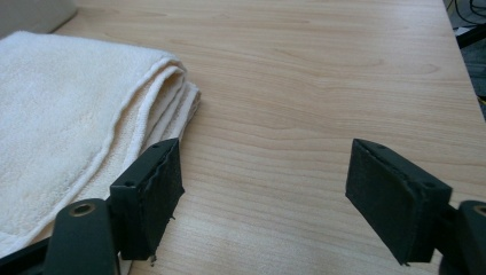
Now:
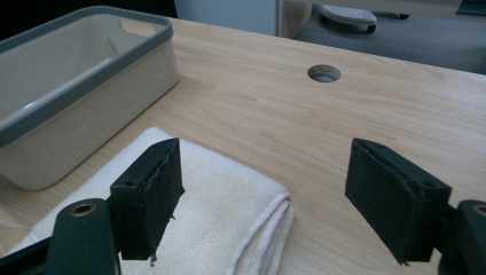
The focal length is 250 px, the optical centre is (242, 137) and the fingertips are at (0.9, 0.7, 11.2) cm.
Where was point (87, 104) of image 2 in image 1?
out of view
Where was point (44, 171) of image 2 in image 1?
out of view
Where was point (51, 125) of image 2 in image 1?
out of view
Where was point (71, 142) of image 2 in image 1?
out of view
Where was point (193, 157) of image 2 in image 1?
[66, 45]
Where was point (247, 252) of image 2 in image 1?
[127, 117]
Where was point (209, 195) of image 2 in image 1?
[85, 76]
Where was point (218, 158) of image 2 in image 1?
[95, 43]
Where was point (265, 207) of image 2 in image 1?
[147, 70]
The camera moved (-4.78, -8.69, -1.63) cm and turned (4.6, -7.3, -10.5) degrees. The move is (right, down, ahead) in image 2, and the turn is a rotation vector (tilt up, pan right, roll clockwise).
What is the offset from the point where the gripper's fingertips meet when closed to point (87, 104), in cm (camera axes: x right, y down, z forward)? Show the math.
In image 1: out of view, so can't triangulate
Depth ≈ 26.4 cm
Right of the camera ≈ -16.5 cm
Down from the camera ≈ -3.4 cm
From the fingertips = (right, down, depth) - fingertips = (-16.5, -3.4, 26.4) - (0.9, 0.7, 11.2) = (-17.4, -4.1, 15.2) cm
Between the fingers? no
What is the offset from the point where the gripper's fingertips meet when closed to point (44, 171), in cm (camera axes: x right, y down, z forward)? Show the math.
In image 1: out of view, so can't triangulate
Depth ≈ 25.2 cm
Right of the camera ≈ -20.2 cm
Down from the camera ≈ 3.5 cm
From the fingertips = (right, down, depth) - fingertips = (-20.2, 3.5, 25.2) - (0.9, 0.7, 11.2) = (-21.1, 2.8, 14.0) cm
Between the fingers? no
